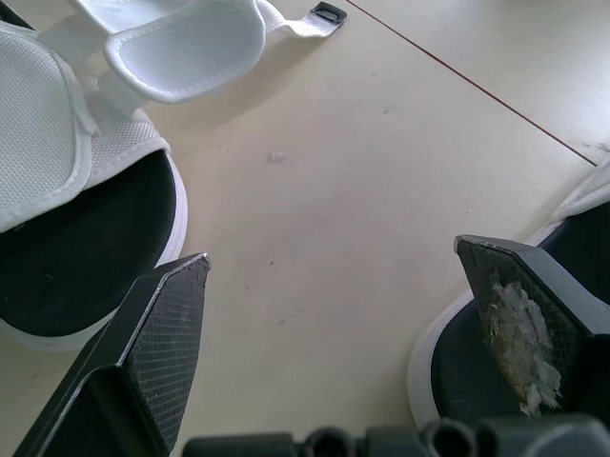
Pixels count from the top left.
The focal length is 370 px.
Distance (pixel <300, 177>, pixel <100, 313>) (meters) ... 0.110
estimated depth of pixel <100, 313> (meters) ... 0.141
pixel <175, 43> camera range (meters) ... 0.149
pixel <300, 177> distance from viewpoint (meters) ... 0.194
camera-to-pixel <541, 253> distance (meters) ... 0.075
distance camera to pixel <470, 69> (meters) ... 0.235
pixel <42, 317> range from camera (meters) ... 0.139
